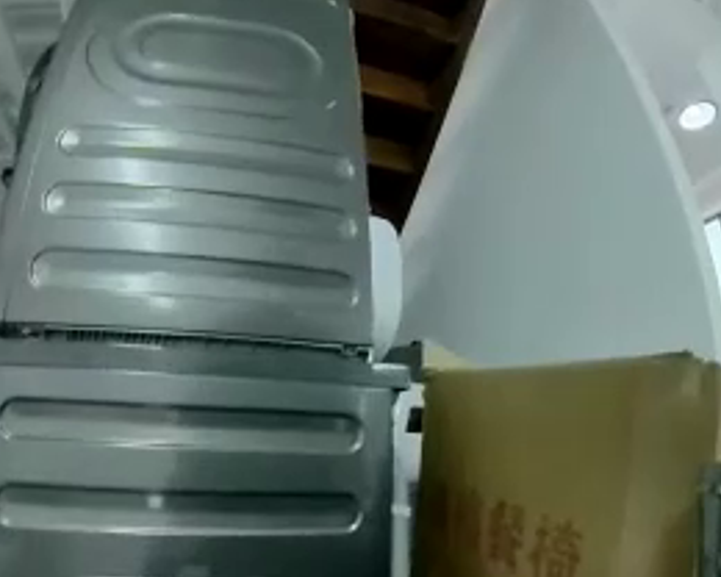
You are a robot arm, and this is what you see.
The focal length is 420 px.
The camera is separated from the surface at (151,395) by 0.391 meters.
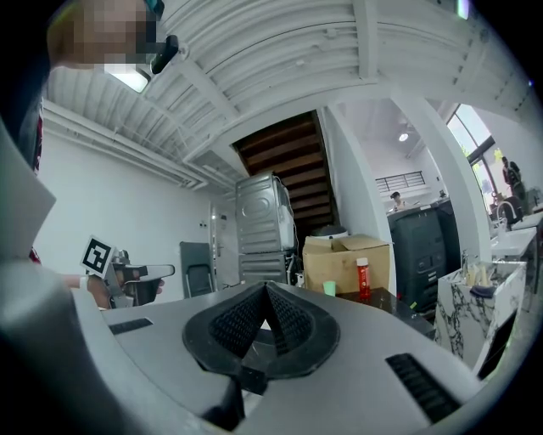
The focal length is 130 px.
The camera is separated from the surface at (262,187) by 1.308 meters.
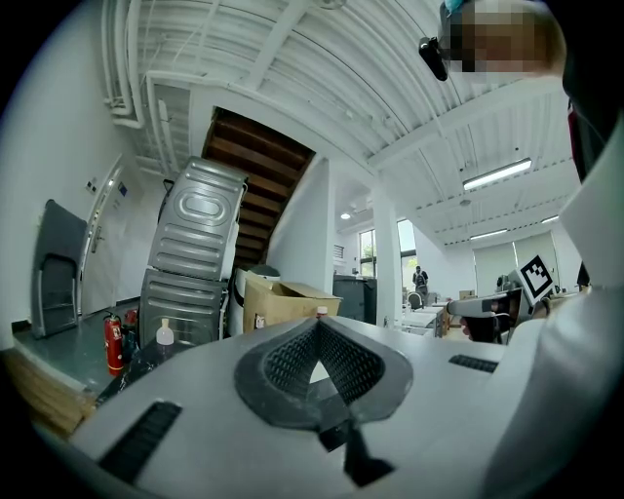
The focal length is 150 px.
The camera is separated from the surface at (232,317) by 1.361 meters.
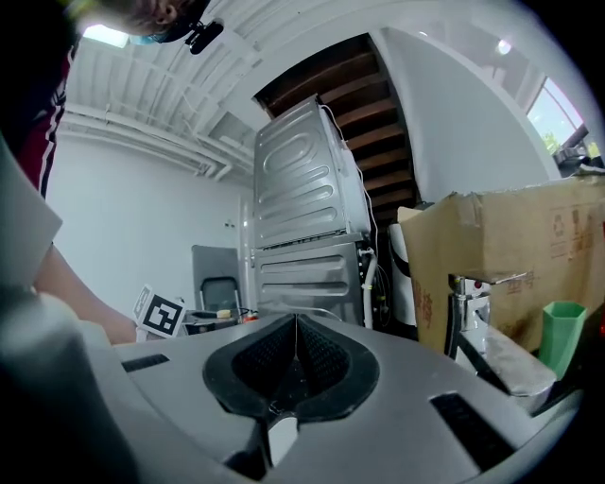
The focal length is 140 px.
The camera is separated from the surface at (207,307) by 1.384 meters.
